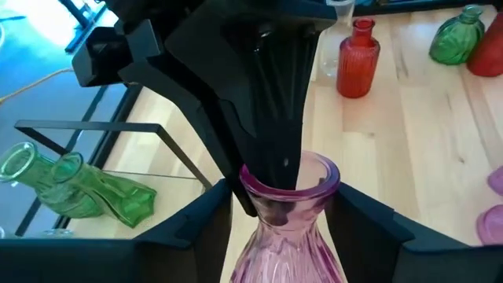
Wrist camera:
Is the breadth of the red vase near (360, 47) smaller than 3.2 centimetres? Reply YES or NO. -> NO
Estimate the camera's range to the green vase near (460, 32). Answer in centimeters. -> 40.5
longest dimension the red vase near (360, 47)
Answer in centimeters. -> 12.6
Roughly how far is the pink vase near (287, 255) from the red vase near (360, 47) in the actual scene, in centimeters? -> 35.1
